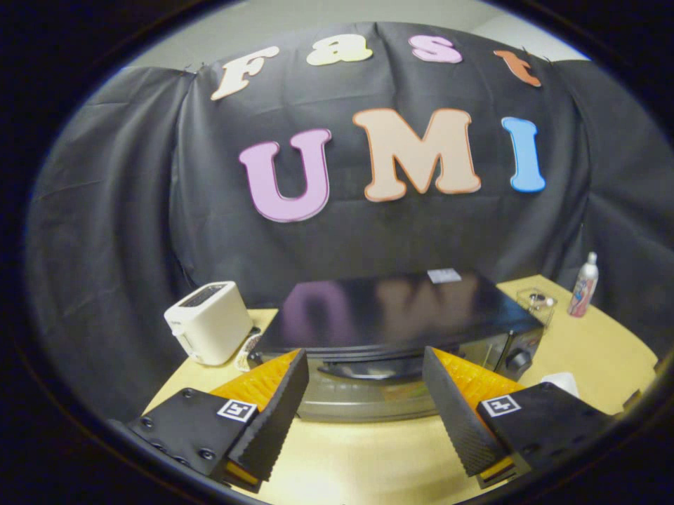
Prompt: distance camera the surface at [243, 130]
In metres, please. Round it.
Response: 0.62 metres

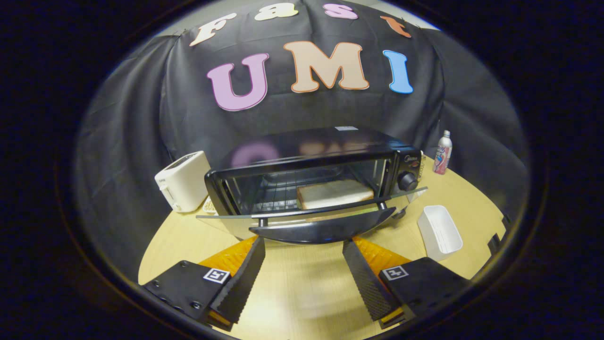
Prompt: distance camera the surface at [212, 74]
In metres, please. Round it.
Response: 0.46 metres

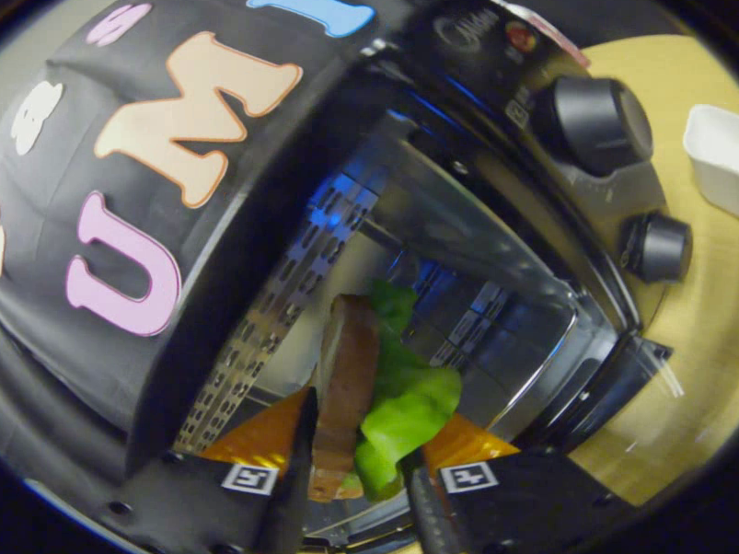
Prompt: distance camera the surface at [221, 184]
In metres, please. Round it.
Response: 0.46 metres

